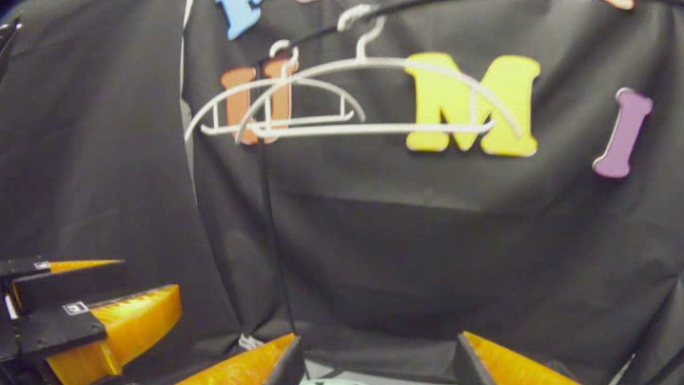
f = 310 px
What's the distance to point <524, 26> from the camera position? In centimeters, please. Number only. 57.0
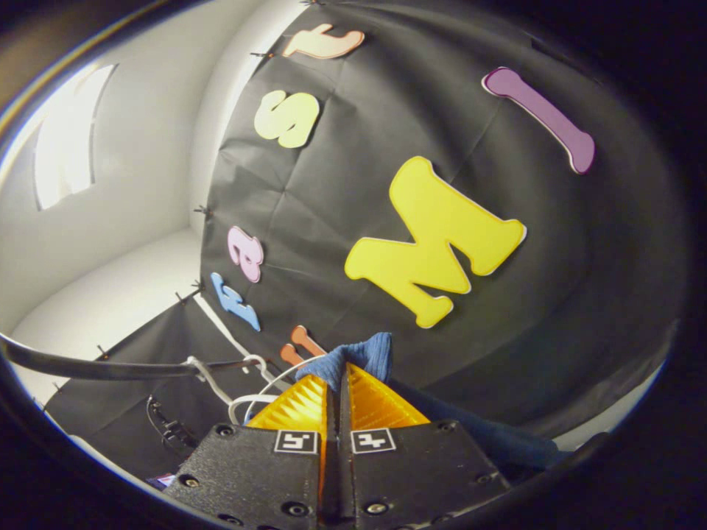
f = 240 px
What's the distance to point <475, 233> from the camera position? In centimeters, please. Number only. 40.2
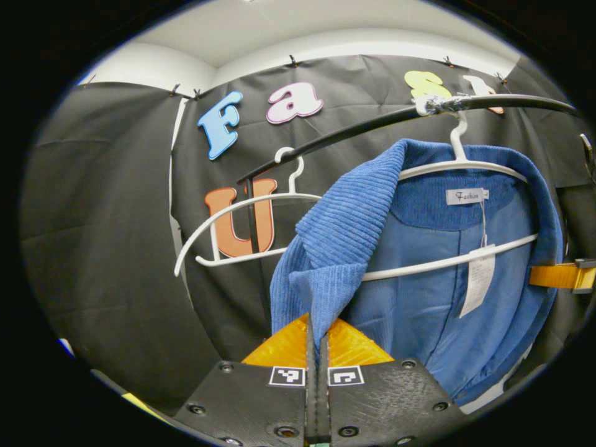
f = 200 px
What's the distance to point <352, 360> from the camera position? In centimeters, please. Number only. 6.9
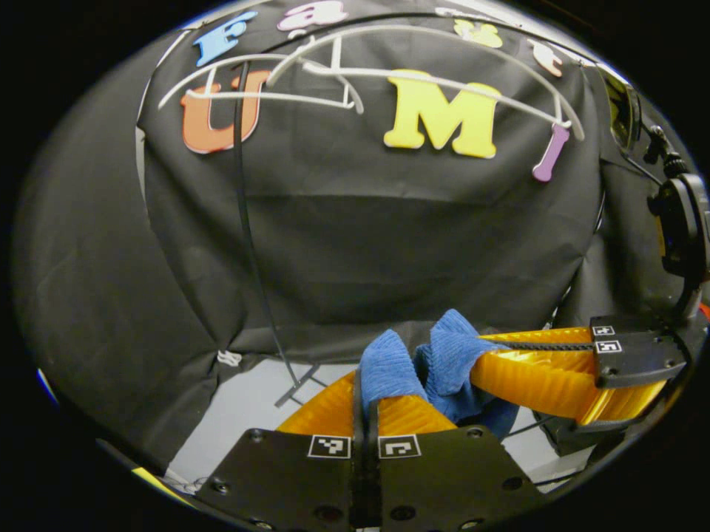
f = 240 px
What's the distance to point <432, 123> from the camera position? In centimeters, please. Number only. 49.0
